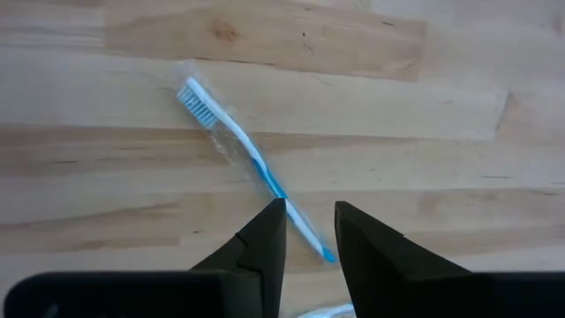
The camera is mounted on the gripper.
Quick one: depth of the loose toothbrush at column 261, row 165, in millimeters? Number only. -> 209
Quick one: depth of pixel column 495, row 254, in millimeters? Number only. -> 299
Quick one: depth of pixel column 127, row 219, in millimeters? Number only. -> 202
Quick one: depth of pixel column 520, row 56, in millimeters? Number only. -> 234
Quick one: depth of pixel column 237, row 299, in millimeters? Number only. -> 41
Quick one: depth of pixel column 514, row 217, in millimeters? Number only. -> 289
